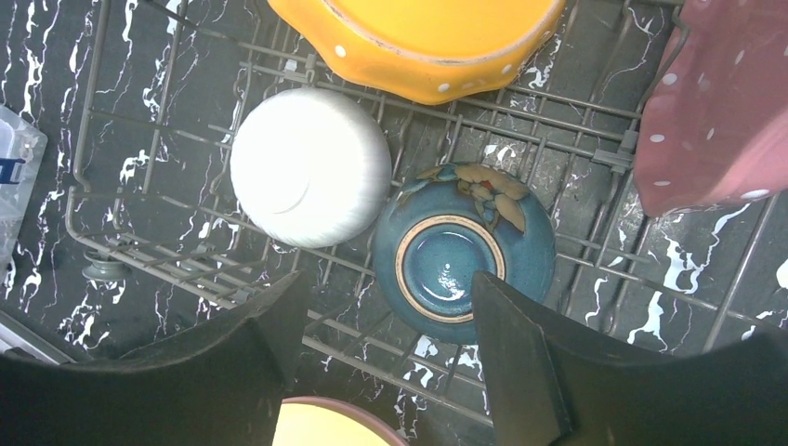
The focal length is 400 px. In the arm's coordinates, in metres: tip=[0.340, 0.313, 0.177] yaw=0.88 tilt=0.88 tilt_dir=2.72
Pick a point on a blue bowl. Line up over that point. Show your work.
Blue bowl: pixel (464, 222)
Going straight down, the gripper lands at: (434, 256)
Offset right in the picture: about 0.017 m
Offset up in the picture: about 0.019 m
Picture right, in the arm's axes = (cos(yaw), sin(yaw)) = (cos(0.88), sin(0.88)) = (0.637, 0.771)
Picture up, in the arm's axes = (-sin(yaw), cos(yaw)) = (-0.771, 0.637)
Move = offset right * picture right + offset up * picture up = 0.017 * (0.637, 0.771) + 0.019 * (-0.771, 0.637) = (-0.004, 0.025) m
Target = tip + move = (0.340, 0.313) + (-0.004, 0.025) = (0.336, 0.338) m
Distance to move = sqrt((-0.004)^2 + 0.025^2) = 0.025 m
Lined up already (within 0.02 m)? 0.025 >= 0.02, so no
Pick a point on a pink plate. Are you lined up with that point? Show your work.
Pink plate: pixel (713, 134)
Going straight down, the gripper lands at: (434, 256)
Offset right in the picture: about 0.128 m
Offset up in the picture: about 0.057 m
Picture right, in the arm's axes = (cos(yaw), sin(yaw)) = (cos(0.88), sin(0.88)) = (0.637, 0.771)
Picture up, in the arm's axes = (-sin(yaw), cos(yaw)) = (-0.771, 0.637)
Move = offset right * picture right + offset up * picture up = 0.128 * (0.637, 0.771) + 0.057 * (-0.771, 0.637) = (0.038, 0.135) m
Target = tip + move = (0.340, 0.313) + (0.038, 0.135) = (0.378, 0.448) m
Distance to move = sqrt(0.038^2 + 0.135^2) = 0.140 m
Lined up (within 0.02 m)? 0.140 >= 0.02, so no
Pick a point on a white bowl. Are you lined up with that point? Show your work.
White bowl: pixel (310, 157)
Going straight down, the gripper lands at: (434, 256)
Offset right in the picture: about -0.075 m
Offset up in the picture: about 0.058 m
Picture right, in the arm's axes = (cos(yaw), sin(yaw)) = (cos(0.88), sin(0.88)) = (0.637, 0.771)
Picture up, in the arm's axes = (-sin(yaw), cos(yaw)) = (-0.771, 0.637)
Move = offset right * picture right + offset up * picture up = -0.075 * (0.637, 0.771) + 0.058 * (-0.771, 0.637) = (-0.092, -0.021) m
Target = tip + move = (0.340, 0.313) + (-0.092, -0.021) = (0.248, 0.292) m
Distance to move = sqrt((-0.092)^2 + (-0.021)^2) = 0.094 m
Lined up (within 0.02 m)? 0.094 >= 0.02, so no
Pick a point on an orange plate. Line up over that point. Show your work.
Orange plate: pixel (436, 50)
Going straight down, the gripper lands at: (434, 256)
Offset right in the picture: about 0.006 m
Offset up in the picture: about 0.104 m
Picture right, in the arm's axes = (cos(yaw), sin(yaw)) = (cos(0.88), sin(0.88)) = (0.637, 0.771)
Picture up, in the arm's axes = (-sin(yaw), cos(yaw)) = (-0.771, 0.637)
Move = offset right * picture right + offset up * picture up = 0.006 * (0.637, 0.771) + 0.104 * (-0.771, 0.637) = (-0.076, 0.071) m
Target = tip + move = (0.340, 0.313) + (-0.076, 0.071) = (0.264, 0.384) m
Distance to move = sqrt((-0.076)^2 + 0.071^2) = 0.104 m
Lined up already (within 0.02 m)? 0.104 >= 0.02, so no
